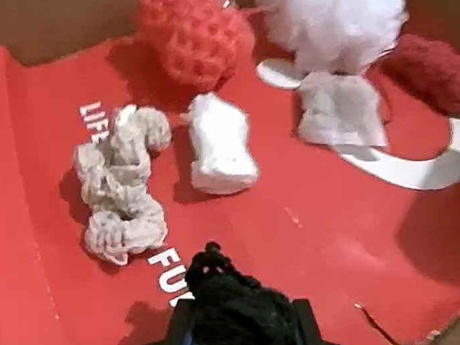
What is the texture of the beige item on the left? It looks wrinkled and gathered.
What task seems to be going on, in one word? Picking
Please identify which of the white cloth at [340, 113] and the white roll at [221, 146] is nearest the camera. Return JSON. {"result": "white roll"}
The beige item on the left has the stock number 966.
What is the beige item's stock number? The beige item's stock number is 966.
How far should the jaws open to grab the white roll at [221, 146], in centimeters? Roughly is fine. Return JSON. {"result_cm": 3}
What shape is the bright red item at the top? It is roughly round, like a ball.
